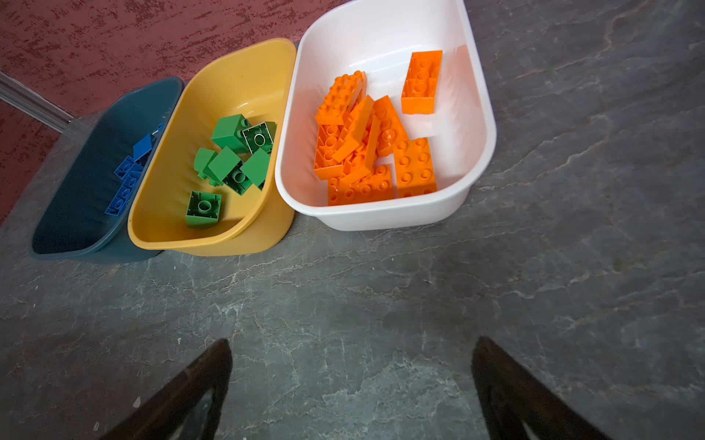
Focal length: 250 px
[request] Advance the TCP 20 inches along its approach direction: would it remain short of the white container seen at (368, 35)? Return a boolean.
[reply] False
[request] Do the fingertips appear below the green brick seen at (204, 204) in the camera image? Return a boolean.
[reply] True
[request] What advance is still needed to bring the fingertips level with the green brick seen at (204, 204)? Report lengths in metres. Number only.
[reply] 0.200
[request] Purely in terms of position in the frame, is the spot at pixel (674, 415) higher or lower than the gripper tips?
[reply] Lower
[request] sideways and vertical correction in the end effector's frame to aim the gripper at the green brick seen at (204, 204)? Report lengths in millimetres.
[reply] left 163 and down 32
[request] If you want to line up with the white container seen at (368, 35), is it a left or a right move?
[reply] right
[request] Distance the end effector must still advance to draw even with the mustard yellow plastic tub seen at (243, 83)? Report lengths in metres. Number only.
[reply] 0.323
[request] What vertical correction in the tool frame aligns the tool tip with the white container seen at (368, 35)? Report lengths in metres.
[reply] up 0.132
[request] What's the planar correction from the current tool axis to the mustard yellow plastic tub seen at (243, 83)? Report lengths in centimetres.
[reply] left 14.1 and up 8.4
